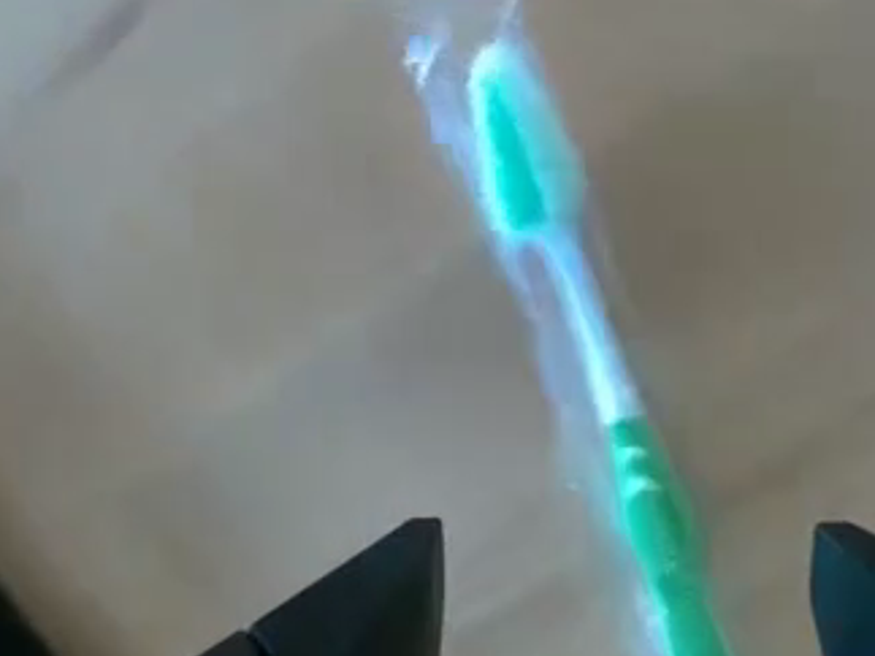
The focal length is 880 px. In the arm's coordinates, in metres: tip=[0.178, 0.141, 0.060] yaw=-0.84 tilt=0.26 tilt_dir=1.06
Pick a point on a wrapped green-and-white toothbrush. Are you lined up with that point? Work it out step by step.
Wrapped green-and-white toothbrush: pixel (608, 443)
Going straight down, the gripper lands at: (625, 488)
Error right in the picture ≈ -0.003 m
Error up in the picture ≈ 0.008 m
Picture right, in the arm's axes = (cos(yaw), sin(yaw)) = (cos(-0.84), sin(-0.84)) = (0.667, -0.745)
Picture up, in the arm's axes = (-sin(yaw), cos(yaw)) = (0.745, 0.667)
Move = error right × picture right + error up × picture up = -0.003 × (0.667, -0.745) + 0.008 × (0.745, 0.667) = (0.004, 0.008) m
New position = tip + move = (0.178, 0.141) + (0.004, 0.008) = (0.182, 0.149) m
Distance to move = √(0.004² + 0.008²) = 0.009 m
Lined up (within 0.02 m)? 0.009 < 0.02, so yes
